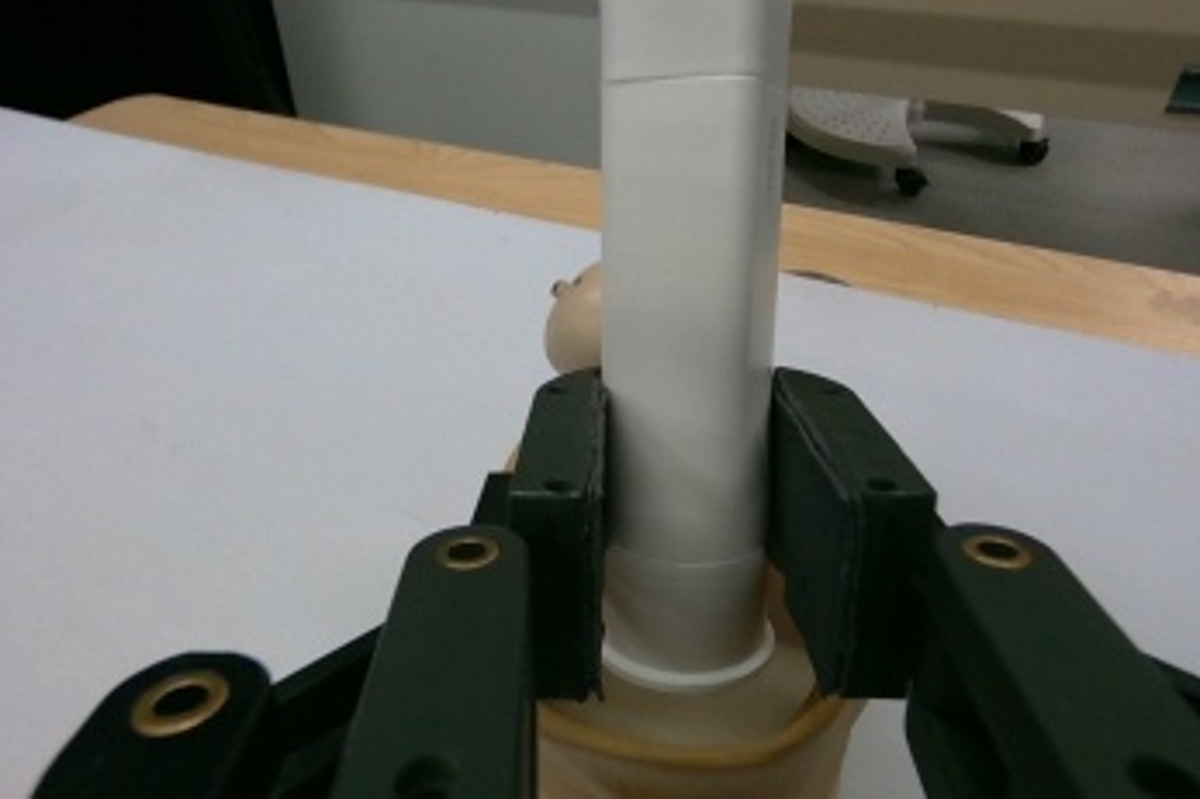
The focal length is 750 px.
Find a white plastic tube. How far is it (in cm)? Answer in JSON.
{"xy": [693, 22], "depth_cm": 7.3}
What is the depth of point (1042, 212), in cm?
153.4
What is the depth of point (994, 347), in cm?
26.4
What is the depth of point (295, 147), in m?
0.48
